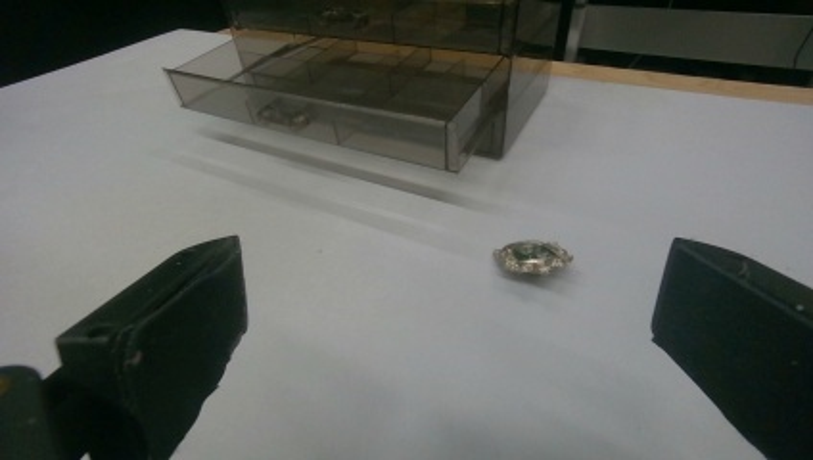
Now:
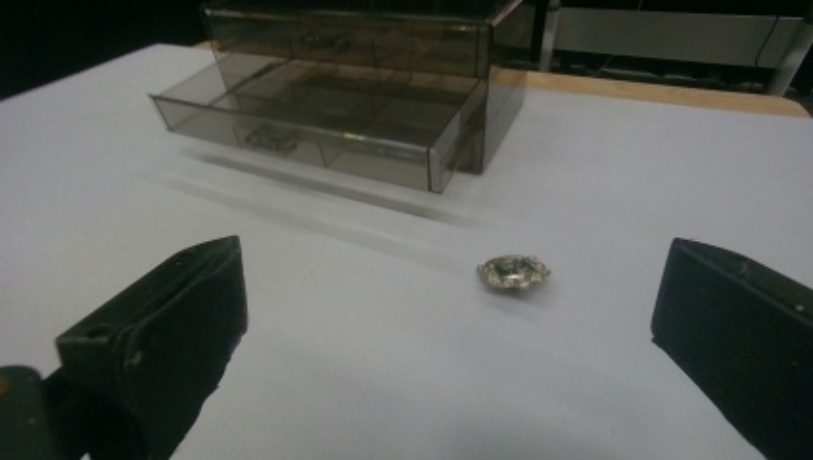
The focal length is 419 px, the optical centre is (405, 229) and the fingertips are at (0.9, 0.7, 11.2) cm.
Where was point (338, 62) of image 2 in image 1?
[356, 39]
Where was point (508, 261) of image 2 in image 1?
[527, 245]
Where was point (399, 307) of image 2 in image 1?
[410, 290]
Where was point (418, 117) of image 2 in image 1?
[437, 97]
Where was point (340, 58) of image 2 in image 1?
[358, 35]
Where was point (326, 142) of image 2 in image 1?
[340, 121]
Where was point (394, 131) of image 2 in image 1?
[410, 108]
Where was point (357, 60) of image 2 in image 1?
[376, 37]
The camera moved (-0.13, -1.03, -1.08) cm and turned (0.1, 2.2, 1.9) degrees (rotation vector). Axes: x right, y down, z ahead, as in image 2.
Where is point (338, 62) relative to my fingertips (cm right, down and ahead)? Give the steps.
Same point in image 1: (356, 39)
Lens distortion: small
Without the rotation = (356, 39) rotated by (-0.1, -2.2, -1.9) degrees = (333, 41)
Shift in y = 41 - 62 = -21 px
Pixels from centre = 41 - 229 = -188 px
Depth = (focal length * move down - pixels from centre * move ahead) / shift = (419 * (-1.03) - (-188) * (-1.08)) / (-21) = (-431.57 - 203.04) / (-21) = -634.61 / (-21) = 30.2 cm
Right of the camera ~ -4.9 cm
Down from the camera ~ -12.2 cm
Offset = (right, down, depth) - fingertips = (-4.9, -12.2, 30.2) - (0.9, 0.7, 11.2) = (-5.8, -12.9, 19.0) cm
Is that point where the fingertips would close? no
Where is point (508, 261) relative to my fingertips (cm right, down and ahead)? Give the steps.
Same point in image 1: (527, 245)
Lens distortion: small
Without the rotation = (527, 245) rotated by (-0.1, -2.2, -1.9) degrees = (510, 242)
Shift in y = 242 - 261 = -19 px
Pixels from centre = 242 - 229 = 13 px
Depth = (focal length * move down - pixels from centre * move ahead) / shift = (419 * (-1.03) - 13 * (-1.08)) / (-19) = (-431.57 - (-14.04)) / (-19) = -417.53 / (-19) = 22.0 cm
Right of the camera = (x - centre x) * depth / focal length = (508 - 405) * 22.0 / 419 = 5.4 cm
Down from the camera = (y - centre y) * depth / focal length = (261 - 229) * 22.0 / 419 = 1.7 cm
Offset = (right, down, depth) - fingertips = (5.4, 1.7, 22.0) - (0.9, 0.7, 11.2) = (4.5, 1.0, 10.8) cm
Is that point where the fingertips would close? no
